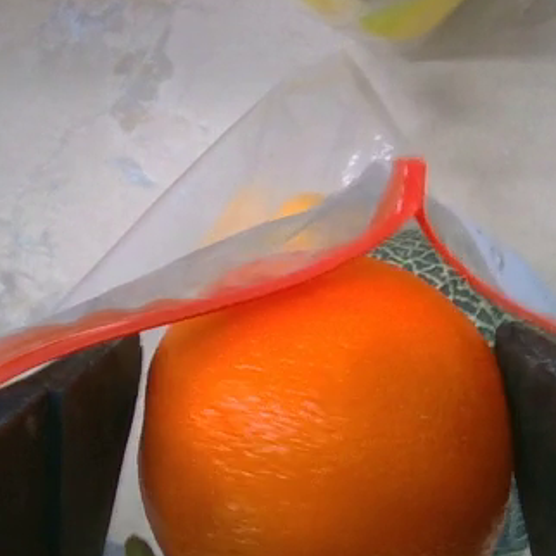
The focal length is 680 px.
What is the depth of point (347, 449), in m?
0.114
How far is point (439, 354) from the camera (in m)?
0.126
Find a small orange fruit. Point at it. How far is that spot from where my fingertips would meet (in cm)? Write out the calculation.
Where the fingertips would meet: at (317, 338), depth ≈ 15.0 cm
Small orange fruit: at (323, 456), depth ≈ 11.3 cm
Ahead = object depth - fingertip depth = 11.3 - 15.0 = -3.7 cm
Right of the fingertips ≈ 0.1 cm
Down from the fingertips ≈ 1.6 cm
Distance = √(ahead² + right² + down²) = √((-3.7)² + 0.1² + 1.6²) = 4.0 cm
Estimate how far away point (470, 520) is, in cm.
12.1
